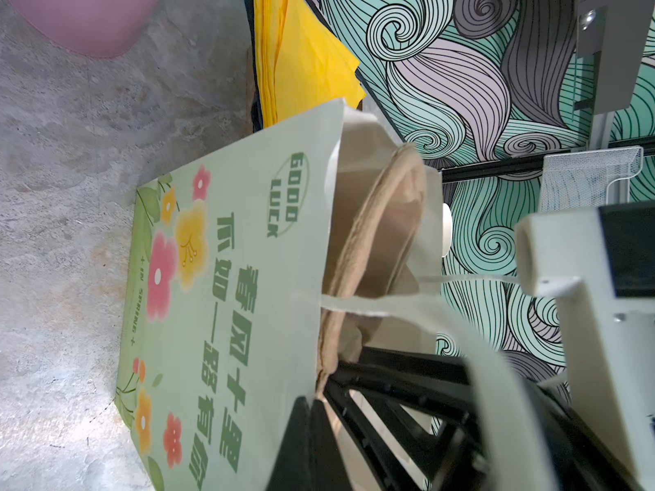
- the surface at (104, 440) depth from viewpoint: 250 millimetres.
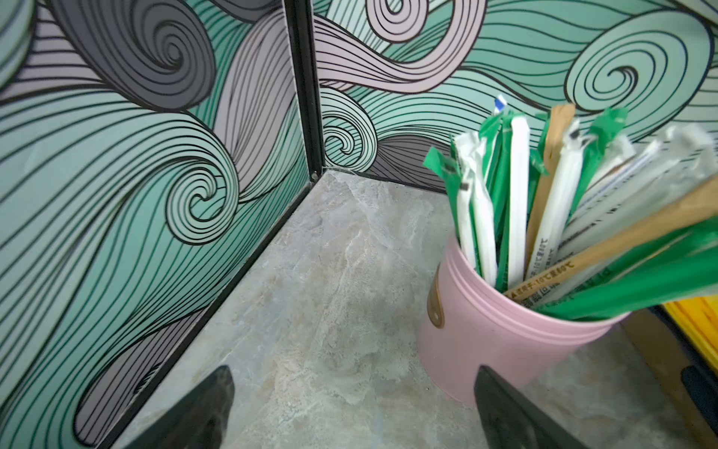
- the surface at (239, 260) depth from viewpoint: 407 millimetres.
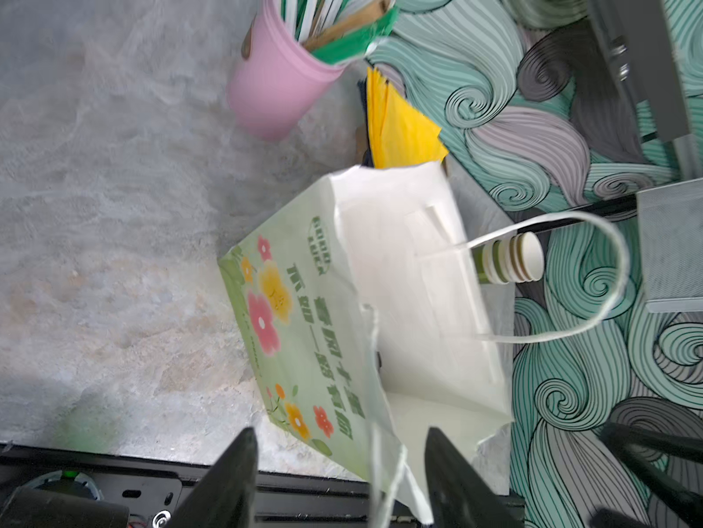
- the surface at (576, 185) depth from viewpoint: 850 millimetres.
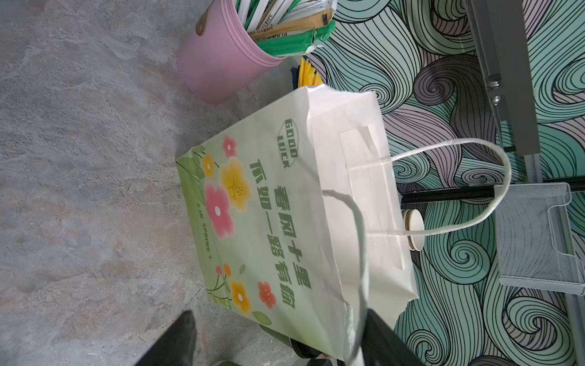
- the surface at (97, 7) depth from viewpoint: 306 millimetres.
